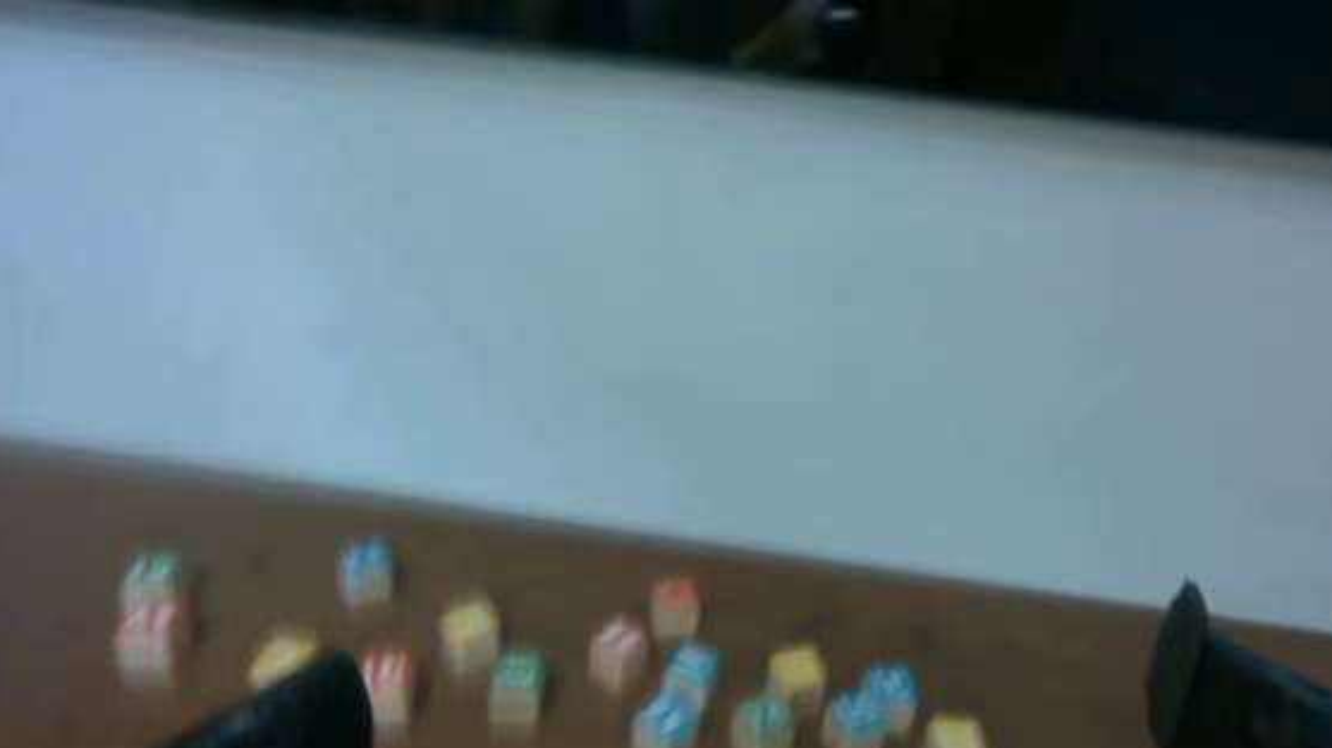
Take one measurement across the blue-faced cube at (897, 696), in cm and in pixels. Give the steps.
Actual size ≈ 4.3 cm
Endpoints: (875, 662), (912, 718)
Size in the image = √((912 − 875)² + (718 − 662)²) = 67 px
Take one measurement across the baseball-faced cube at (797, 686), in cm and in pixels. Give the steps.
Actual size ≈ 4.6 cm
Endpoints: (797, 646), (797, 715)
Size in the image = 715 − 646 = 69 px
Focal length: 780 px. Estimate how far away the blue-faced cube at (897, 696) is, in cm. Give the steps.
Distance from the camera = focal length × actual size / size in the image = 780 × 4.3 / 67 = 50.1 cm
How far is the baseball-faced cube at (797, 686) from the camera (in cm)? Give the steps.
Distance from the camera = focal length × actual size / size in the image = 780 × 4.6 / 69 = 52.0 cm
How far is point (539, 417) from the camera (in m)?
0.657
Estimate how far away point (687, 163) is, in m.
0.552
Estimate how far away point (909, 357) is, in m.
0.600
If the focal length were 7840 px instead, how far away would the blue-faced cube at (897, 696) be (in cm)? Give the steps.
Distance from the camera = focal length × actual size / size in the image = 7840 × 4.3 / 67 = 503.2 cm
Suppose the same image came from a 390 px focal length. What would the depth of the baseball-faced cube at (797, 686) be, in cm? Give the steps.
Distance from the camera = focal length × actual size / size in the image = 390 × 4.6 / 69 = 26.0 cm
